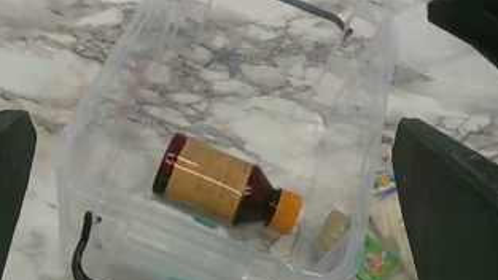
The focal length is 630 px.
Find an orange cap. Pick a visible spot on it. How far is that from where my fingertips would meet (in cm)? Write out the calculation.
Where the fingertips would meet: pixel (206, 134), depth ≈ 14.9 cm
Orange cap: pixel (284, 221), depth ≈ 41.4 cm
Forward = object depth - fingertip depth = 41.4 - 14.9 = 26.5 cm
Right of the fingertips ≈ 4.0 cm
Down from the fingertips ≈ 9.2 cm
Total distance = sqrt(forward^2 + right^2 + down^2) = sqrt(26.5^2 + 4.0^2 + 9.2^2) = 28.3 cm
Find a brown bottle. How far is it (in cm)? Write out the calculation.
Location: (231, 190)
Opposite edges: (163, 161), (298, 217)
Span in pixels = sqrt((298 - 163)^2 + (217 - 161)^2) = 146 px
Physical span ≈ 9.8 cm
Depth = focal length * physical span / span in pixels = 630 * 9.8 / 146 = 42.3 cm
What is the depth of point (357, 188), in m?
0.35
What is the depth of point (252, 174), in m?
0.42
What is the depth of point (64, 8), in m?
0.53
